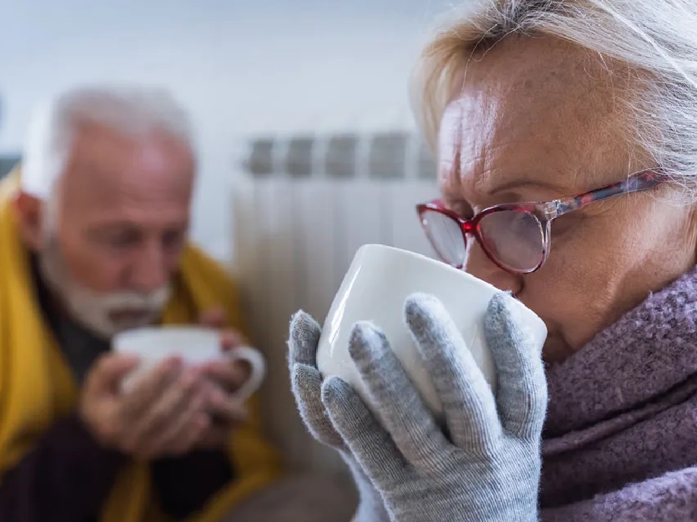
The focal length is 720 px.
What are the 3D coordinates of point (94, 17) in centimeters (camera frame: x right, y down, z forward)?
(-63, -60, 180)

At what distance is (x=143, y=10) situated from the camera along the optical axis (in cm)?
177

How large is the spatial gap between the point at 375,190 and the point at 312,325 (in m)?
0.62

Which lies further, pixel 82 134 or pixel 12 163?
pixel 12 163

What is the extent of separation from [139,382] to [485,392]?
0.74 m

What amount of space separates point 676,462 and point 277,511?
85cm

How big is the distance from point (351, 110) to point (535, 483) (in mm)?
871

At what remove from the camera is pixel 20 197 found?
53.0 inches

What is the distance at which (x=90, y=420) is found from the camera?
1.15m

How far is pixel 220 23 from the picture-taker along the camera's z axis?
5.56 feet

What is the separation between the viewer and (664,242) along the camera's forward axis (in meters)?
0.61

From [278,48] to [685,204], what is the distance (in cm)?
110

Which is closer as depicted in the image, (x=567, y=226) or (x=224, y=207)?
(x=567, y=226)

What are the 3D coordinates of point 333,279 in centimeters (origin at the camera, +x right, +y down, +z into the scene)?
(-3, 3, 130)

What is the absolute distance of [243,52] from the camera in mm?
1654

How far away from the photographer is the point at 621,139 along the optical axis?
1.93 ft

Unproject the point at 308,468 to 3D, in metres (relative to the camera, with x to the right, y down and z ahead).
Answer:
(-0.08, 0.41, 1.43)

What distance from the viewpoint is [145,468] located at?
130cm

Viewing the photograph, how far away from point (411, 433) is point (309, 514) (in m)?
0.82

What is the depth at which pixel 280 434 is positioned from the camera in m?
1.46

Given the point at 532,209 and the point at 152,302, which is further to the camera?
the point at 152,302

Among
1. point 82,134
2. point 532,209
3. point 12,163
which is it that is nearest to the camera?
point 532,209

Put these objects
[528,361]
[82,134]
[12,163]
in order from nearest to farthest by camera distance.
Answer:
[528,361]
[82,134]
[12,163]
